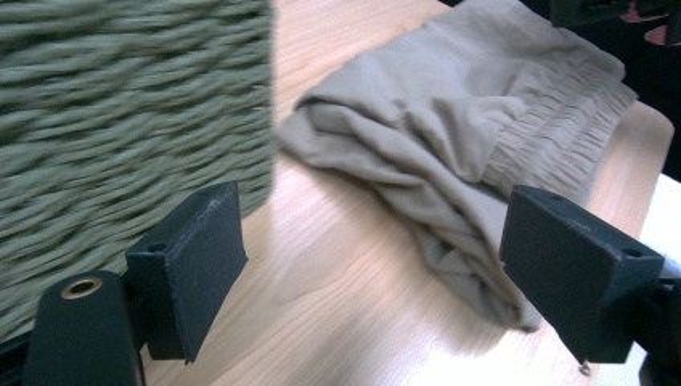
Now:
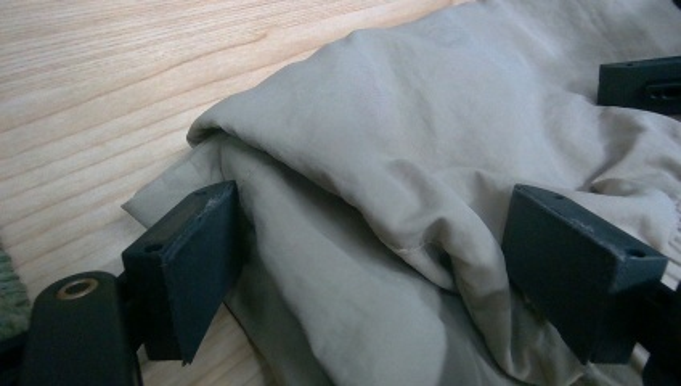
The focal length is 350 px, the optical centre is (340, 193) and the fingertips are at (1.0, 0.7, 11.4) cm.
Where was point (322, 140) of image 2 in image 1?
[358, 95]
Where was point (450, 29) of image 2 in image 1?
[407, 44]
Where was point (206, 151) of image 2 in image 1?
[303, 112]
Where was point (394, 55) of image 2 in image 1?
[380, 61]
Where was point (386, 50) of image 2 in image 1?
[376, 59]
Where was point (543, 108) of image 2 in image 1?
[463, 77]
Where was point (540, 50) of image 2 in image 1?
[464, 46]
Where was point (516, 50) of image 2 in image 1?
[449, 49]
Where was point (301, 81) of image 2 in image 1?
[342, 76]
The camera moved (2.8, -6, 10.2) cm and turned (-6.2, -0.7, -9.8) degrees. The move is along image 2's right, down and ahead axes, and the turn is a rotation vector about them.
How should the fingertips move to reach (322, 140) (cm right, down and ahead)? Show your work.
Match in image 1: (358, 95)
Lens distortion: small
With the camera's turn undone = (358, 95) rotated by (6.2, 0.7, 9.8) degrees = (383, 58)
Shift in y = 58 - 140 = -82 px
Pixels from centre = 58 - 193 = -135 px
Depth = (focal length * move down - pixels from centre * move ahead) / shift = (350 * (-6) - (-135) * 10.2) / (-82) = (-2100 - (-1377)) / (-82) = -723 / (-82) = 8.8 cm
Right of the camera = (x - centre x) * depth / focal length = (322 - 340) * 8.8 / 350 = -0.5 cm
Down from the camera = (y - centre y) * depth / focal length = (140 - 193) * 8.8 / 350 = -1.3 cm
Offset = (right, down, depth) - fingertips = (-0.5, -1.3, 8.8) - (1.0, 0.7, 11.4) = (-1.5, -2.0, -2.6) cm
Would closing now pinch that exact spot? no
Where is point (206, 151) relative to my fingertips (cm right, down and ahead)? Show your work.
Match in image 1: (303, 112)
Lens distortion: small
With the camera's turn undone = (303, 112) rotated by (6.2, 0.7, 9.8) degrees = (324, 66)
Shift in x = 324 - 206 = 118 px
Pixels from centre = 324 - 340 = -16 px
Depth = (focal length * move right - pixels from centre * move ahead) / shift = (350 * 2.8 - (-16) * 10.2) / 118 = (980 - (-163.2)) / 118 = 1143.2 / 118 = 9.7 cm
Right of the camera = (x - centre x) * depth / focal length = (206 - 340) * 9.7 / 350 = -3.7 cm
Down from the camera = (y - centre y) * depth / focal length = (151 - 193) * 9.7 / 350 = -1.2 cm
Offset = (right, down, depth) - fingertips = (-3.7, -1.2, 9.7) - (1.0, 0.7, 11.4) = (-4.7, -1.9, -1.7) cm
Would closing now pinch that exact spot? no
